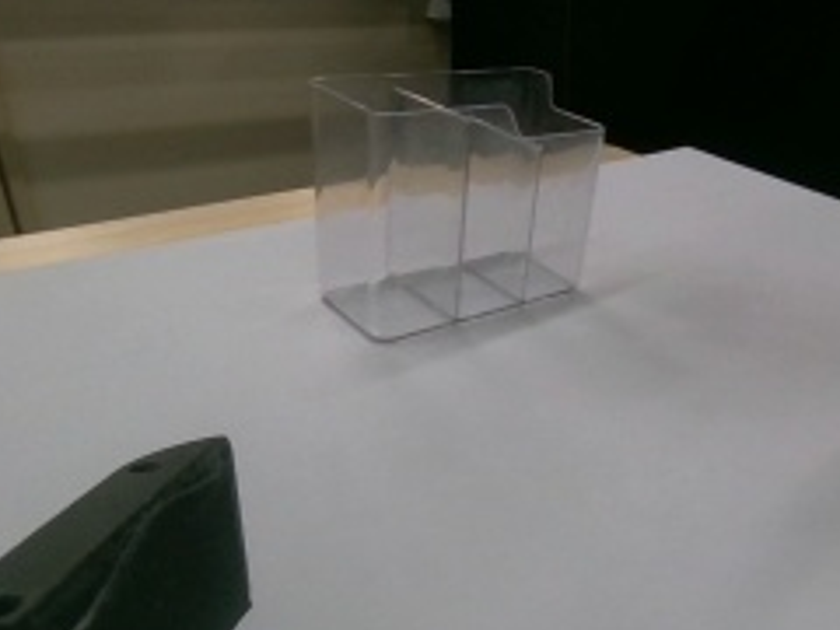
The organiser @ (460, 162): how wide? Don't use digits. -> thirteen centimetres
